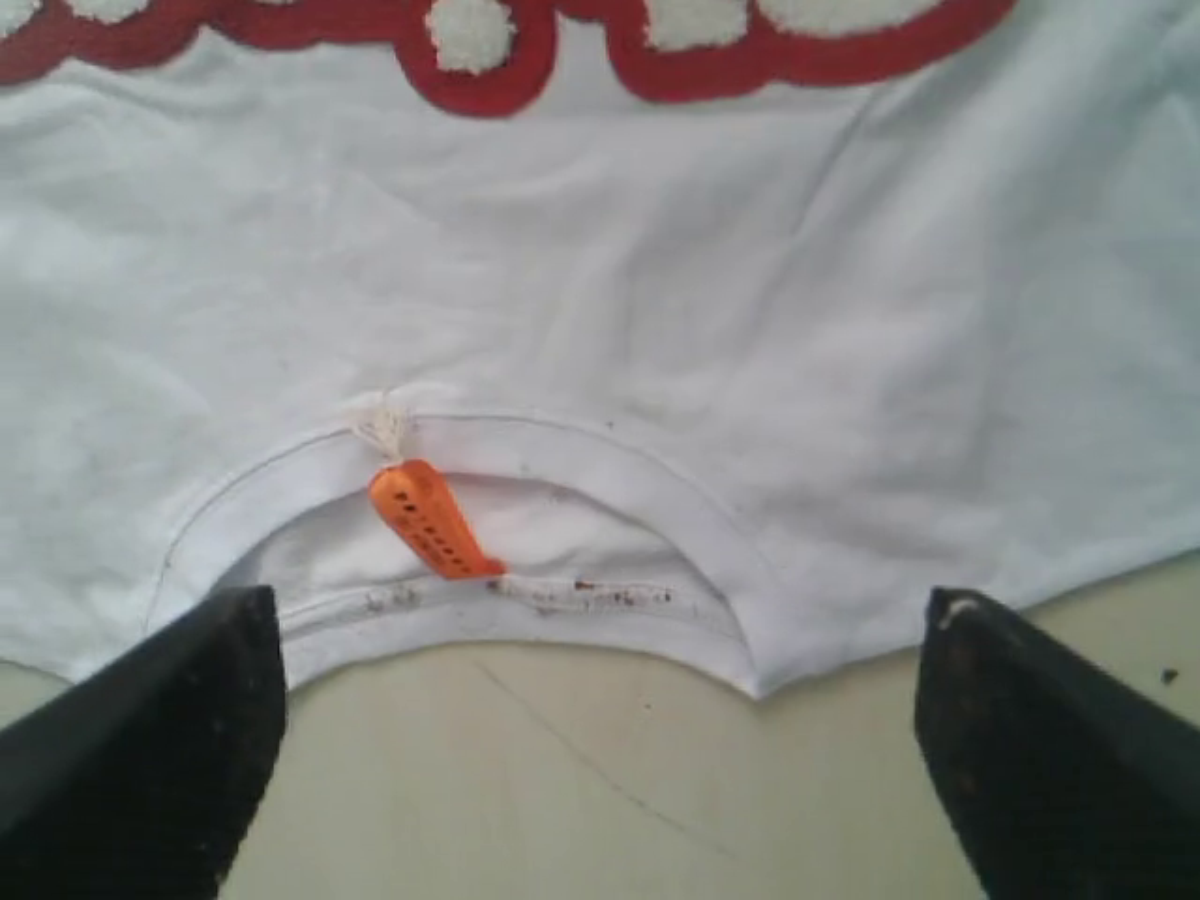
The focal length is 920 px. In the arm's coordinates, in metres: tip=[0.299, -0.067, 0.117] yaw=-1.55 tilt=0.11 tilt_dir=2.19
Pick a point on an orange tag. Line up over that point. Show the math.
Orange tag: at (415, 501)
Spot straight below the gripper: (649, 322)
Gap right in the image ≈ -0.060 m
Gap up in the image ≈ -0.046 m
Image right, in the arm's axes = (cos(yaw), sin(yaw)) = (cos(-1.55), sin(-1.55)) = (0.021, -1.000)
Image up, in the arm's axes = (-sin(yaw), cos(yaw)) = (1.000, 0.021)
Move = gap right × image right + gap up × image up = -0.060 × (0.021, -1.000) + (-0.046) × (1.000, 0.021) = (-0.047, 0.059) m
Goal = tip + move = (0.299, -0.067) + (-0.047, 0.059) = (0.252, -0.008) m
Length of the move = √((-0.047)² + 0.059²) = 0.075 m
Lined up already (within 0.02 m)? 0.075 ≥ 0.02, so no
